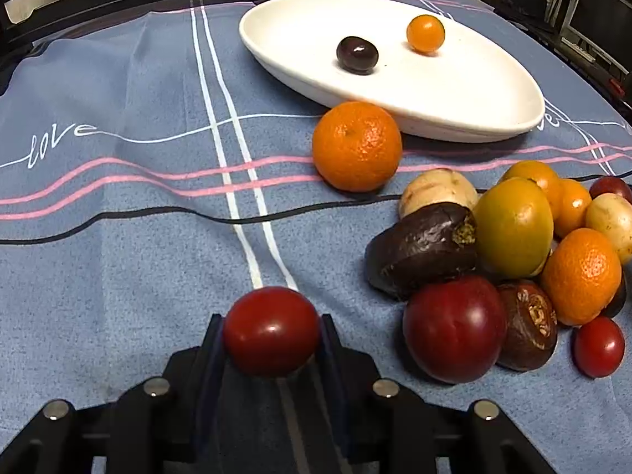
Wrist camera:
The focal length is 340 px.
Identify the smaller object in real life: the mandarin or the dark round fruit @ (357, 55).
dark round fruit
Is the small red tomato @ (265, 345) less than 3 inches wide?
yes
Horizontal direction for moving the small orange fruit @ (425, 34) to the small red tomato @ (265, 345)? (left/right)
left
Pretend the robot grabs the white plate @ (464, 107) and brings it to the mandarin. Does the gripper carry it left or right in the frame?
left
